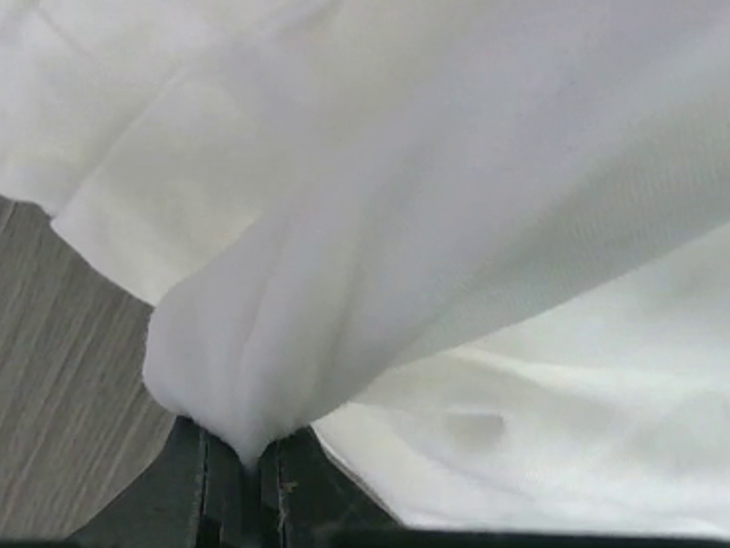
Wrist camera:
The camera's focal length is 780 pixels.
Input: Depth reading at point (18,467) (mm)?
Output: Somewhere near 264 mm.
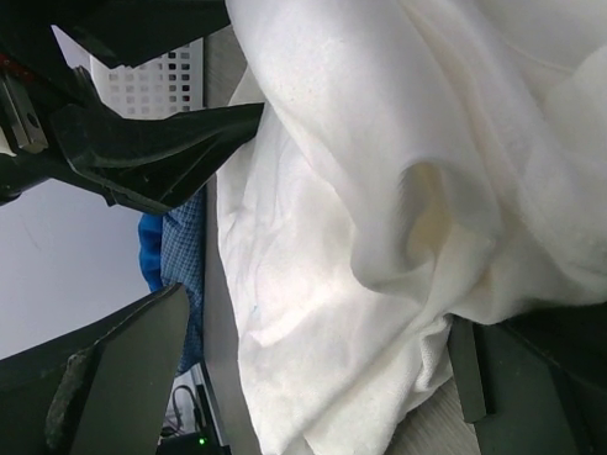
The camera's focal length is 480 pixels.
Input: Depth reading at point (296,450) (mm)?
Output: Somewhere near 197 mm.
